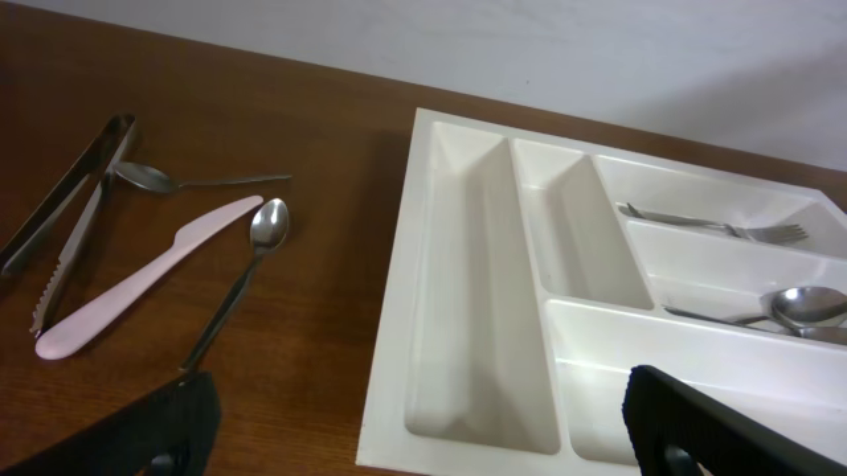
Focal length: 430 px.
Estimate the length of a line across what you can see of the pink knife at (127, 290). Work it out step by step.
Actual size ≈ 16.7 cm
Edge pixels: (41, 356), (249, 197)
Size in pixels = √((249 - 41)² + (356 - 197)²) = 262 px
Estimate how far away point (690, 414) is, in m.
0.073
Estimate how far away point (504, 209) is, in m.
0.357
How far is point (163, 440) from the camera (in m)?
0.076
